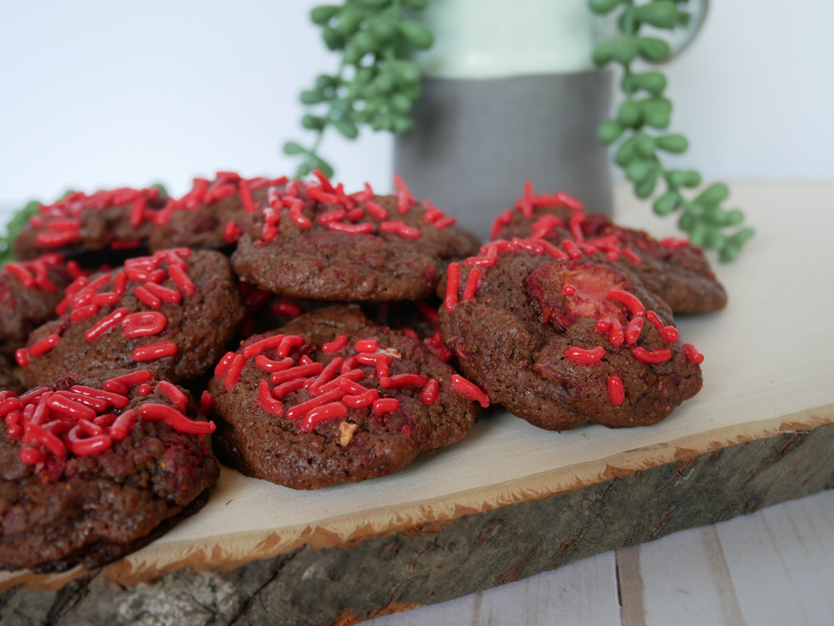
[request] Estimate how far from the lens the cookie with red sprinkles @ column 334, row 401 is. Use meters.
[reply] 0.216 meters, roughly.
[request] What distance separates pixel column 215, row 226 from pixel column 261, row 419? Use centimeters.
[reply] Approximately 8.9 centimeters.
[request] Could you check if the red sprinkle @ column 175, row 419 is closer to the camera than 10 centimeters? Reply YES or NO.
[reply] NO
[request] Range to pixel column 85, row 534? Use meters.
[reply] 0.189 meters, roughly.
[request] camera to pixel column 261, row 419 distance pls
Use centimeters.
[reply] 21.7 centimeters from the camera.
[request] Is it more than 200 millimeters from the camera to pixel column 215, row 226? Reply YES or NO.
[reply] YES
